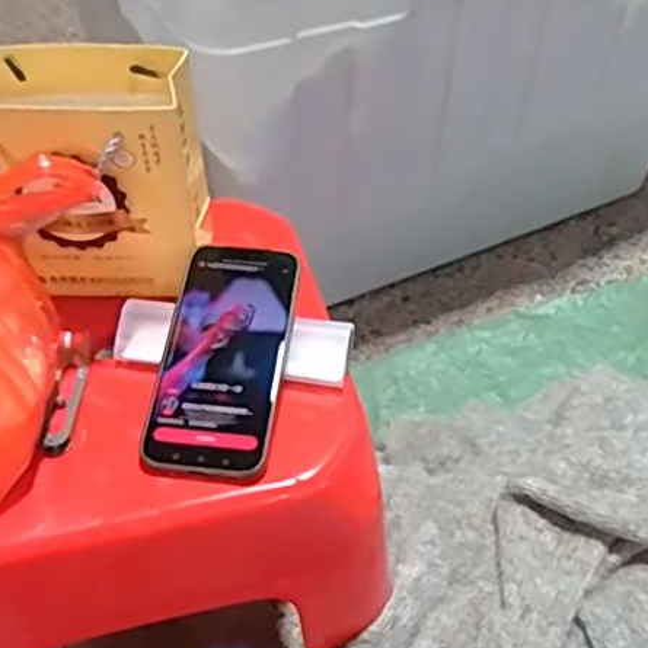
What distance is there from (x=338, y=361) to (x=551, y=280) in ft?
2.88

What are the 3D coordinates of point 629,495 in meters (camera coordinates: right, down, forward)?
(0.242, 0.137, 0.649)

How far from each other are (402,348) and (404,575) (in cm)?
63.4

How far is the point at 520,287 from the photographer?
132.6cm

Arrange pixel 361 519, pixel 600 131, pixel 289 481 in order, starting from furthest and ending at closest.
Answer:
pixel 600 131, pixel 361 519, pixel 289 481

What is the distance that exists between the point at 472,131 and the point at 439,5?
0.21m

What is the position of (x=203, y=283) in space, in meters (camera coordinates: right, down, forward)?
(-0.079, -0.026, 0.555)

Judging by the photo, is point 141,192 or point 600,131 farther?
point 600,131

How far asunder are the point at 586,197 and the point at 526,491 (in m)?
0.86

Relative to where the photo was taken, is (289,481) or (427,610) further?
(427,610)

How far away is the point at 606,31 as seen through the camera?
114.2cm

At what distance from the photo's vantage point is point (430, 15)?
0.99m

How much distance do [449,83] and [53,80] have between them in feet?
2.02

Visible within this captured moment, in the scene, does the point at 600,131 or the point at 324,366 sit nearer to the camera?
the point at 324,366

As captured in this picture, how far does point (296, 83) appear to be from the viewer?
0.98m

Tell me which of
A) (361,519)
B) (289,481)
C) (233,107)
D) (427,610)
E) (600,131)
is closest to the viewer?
(289,481)

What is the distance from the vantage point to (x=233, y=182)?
102.9 centimetres

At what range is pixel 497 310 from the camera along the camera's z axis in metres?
1.29

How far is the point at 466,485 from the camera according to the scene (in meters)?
0.73

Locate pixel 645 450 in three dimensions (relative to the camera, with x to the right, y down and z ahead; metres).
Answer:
(0.265, 0.105, 0.676)

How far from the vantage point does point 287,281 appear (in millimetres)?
550

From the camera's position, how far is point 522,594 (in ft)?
2.02

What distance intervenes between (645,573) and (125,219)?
463 millimetres
